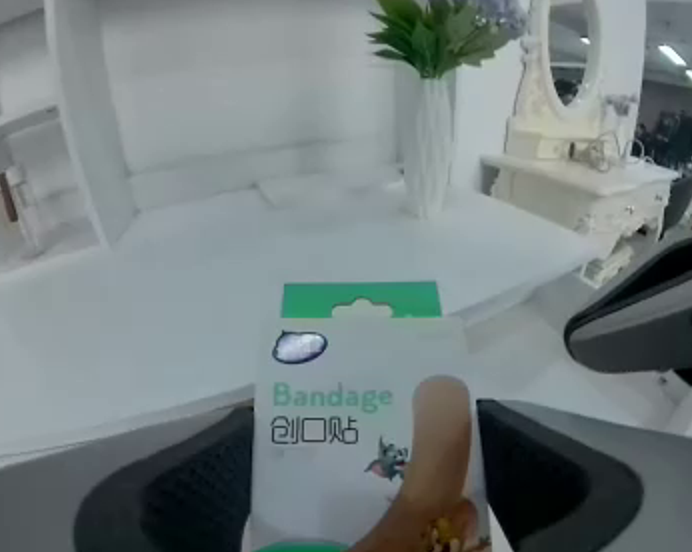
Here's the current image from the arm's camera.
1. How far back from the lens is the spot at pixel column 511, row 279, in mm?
310 mm
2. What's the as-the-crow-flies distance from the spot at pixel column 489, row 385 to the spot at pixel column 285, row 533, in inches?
13.6 in
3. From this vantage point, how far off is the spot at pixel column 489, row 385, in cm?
34.4 cm
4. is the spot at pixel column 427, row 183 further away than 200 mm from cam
yes
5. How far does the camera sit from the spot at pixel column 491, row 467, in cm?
7.5 cm
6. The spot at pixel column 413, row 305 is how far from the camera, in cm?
11.3 cm
